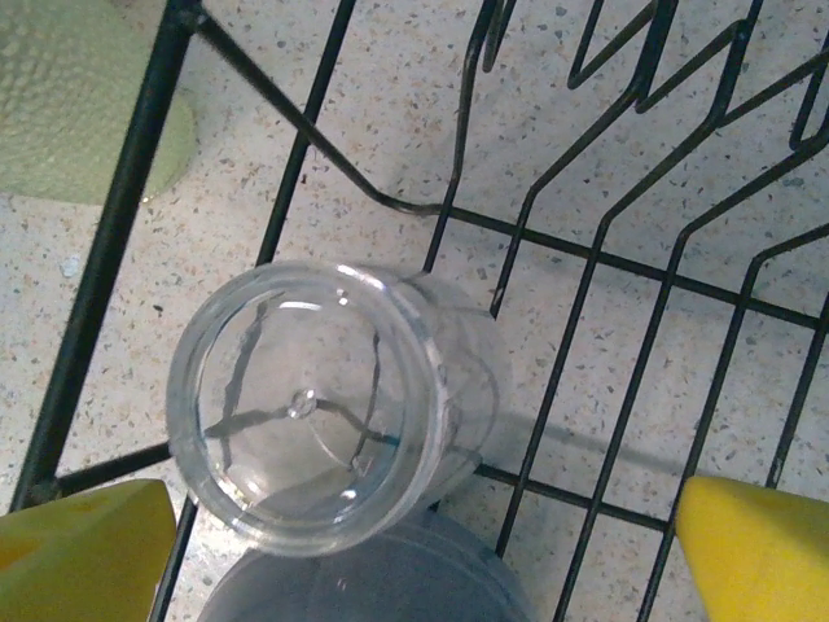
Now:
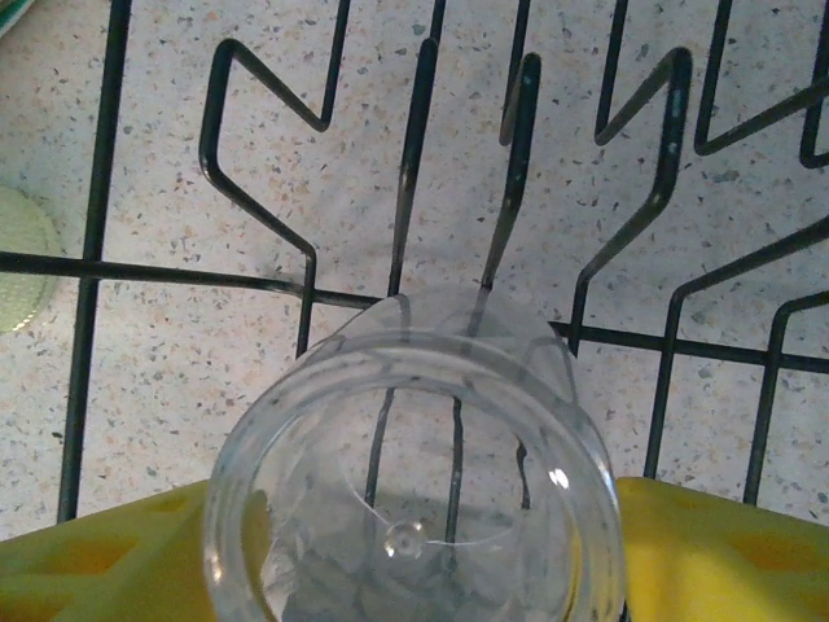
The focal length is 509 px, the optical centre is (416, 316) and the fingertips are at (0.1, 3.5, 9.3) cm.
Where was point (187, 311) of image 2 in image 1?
[307, 214]
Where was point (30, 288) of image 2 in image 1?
[166, 166]
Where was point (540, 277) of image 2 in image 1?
[629, 239]
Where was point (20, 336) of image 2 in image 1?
[139, 210]
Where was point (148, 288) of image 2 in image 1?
[273, 187]
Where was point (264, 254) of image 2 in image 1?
[389, 177]
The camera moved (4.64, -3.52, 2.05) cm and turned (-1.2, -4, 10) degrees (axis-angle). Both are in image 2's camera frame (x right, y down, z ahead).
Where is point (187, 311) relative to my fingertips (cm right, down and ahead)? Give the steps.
Match in image 1: (307, 214)
Lens distortion: small
Corrected for the turn = (307, 214) rotated by (1.2, 4, -10) degrees = (326, 222)
Shift in x = 326 − 187 = 139 px
Pixels from centre = 326 − 416 = -90 px
Depth = (focal length × move right − pixels from centre × move ahead) / shift = (509 × 4.64 − (-90) × 2.05) / 139 = (2361.76 − (-184.5)) / 139 = 2546.26 / 139 = 18.3 cm
Right of the camera = (x − centre x) × depth / focal length = (187 − 416) × 18.3 / 509 = -8.2 cm
Down from the camera = (y − centre y) × depth / focal length = (311 − 316) × 18.3 / 509 = -0.2 cm
From the fingertips = (right, down, depth) − fingertips = (-8.2, -0.2, 18.3) − (0.1, 3.5, 9.3) = (-8.3, -3.7, 9.0) cm
Between the fingers? no
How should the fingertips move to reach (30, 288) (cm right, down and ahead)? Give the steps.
Match in image 1: (166, 166)
Lens distortion: small
Corrected for the turn = (166, 166) rotated by (1.2, 4, -10) degrees = (185, 201)
Shift in x = 185 − 30 = 155 px
Pixels from centre = 185 − 416 = -231 px
Depth = (focal length × move right − pixels from centre × move ahead) / shift = (509 × 4.64 − (-231) × 2.05) / 155 = (2361.76 − (-473.55)) / 155 = 2835.31 / 155 = 18.3 cm
Right of the camera ≈ -14.1 cm
Down from the camera ≈ -1.0 cm
From the fingertips = (right, down, depth) − fingertips = (-14.1, -1.0, 18.3) − (0.1, 3.5, 9.3) = (-14.2, -4.5, 9.0) cm
Between the fingers? no
